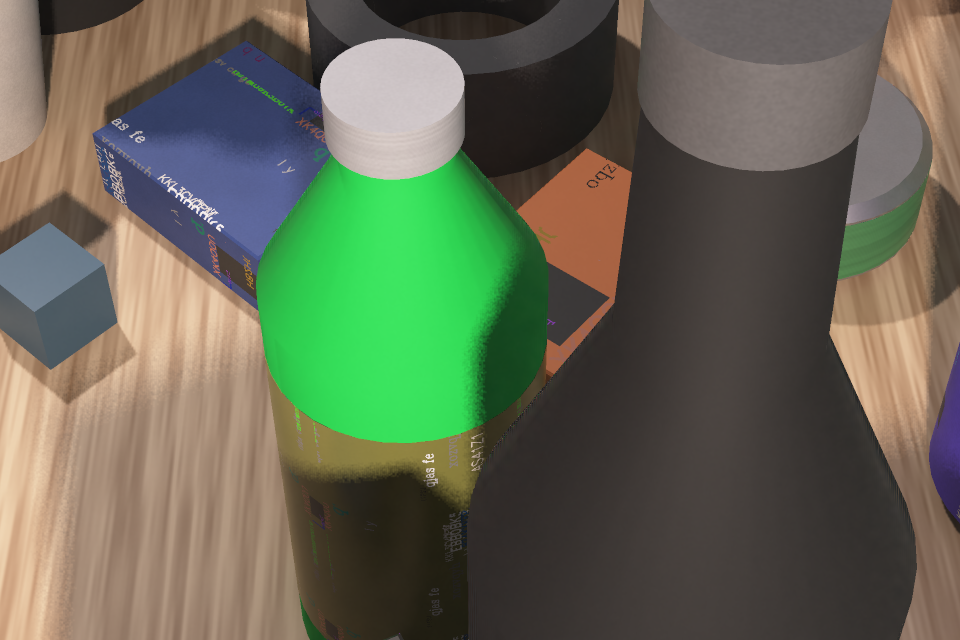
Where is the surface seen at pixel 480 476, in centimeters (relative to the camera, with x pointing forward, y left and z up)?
(31.1, 0.0, -2.7)

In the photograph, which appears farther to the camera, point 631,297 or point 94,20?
point 94,20

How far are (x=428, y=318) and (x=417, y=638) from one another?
116mm

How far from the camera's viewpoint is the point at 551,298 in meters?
0.556

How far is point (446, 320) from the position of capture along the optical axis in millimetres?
391

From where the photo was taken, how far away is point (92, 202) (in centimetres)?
62.5

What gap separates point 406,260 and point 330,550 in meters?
0.100

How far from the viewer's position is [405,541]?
1.434ft

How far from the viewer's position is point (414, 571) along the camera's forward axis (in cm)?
44.7

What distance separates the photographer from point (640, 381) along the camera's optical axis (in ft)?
0.852

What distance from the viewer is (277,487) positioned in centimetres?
54.2

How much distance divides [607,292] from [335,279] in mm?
182

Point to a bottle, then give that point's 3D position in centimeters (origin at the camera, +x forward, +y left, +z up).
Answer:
(395, 347), at (39.1, 1.8, -0.6)

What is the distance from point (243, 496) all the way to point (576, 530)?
28.0cm

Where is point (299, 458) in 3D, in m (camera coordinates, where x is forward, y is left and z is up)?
(0.431, 0.043, -0.033)

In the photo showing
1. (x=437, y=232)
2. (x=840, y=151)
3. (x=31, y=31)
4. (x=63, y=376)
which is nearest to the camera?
(x=840, y=151)

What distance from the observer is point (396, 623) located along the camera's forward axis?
0.465m

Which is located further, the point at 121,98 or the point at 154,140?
the point at 121,98
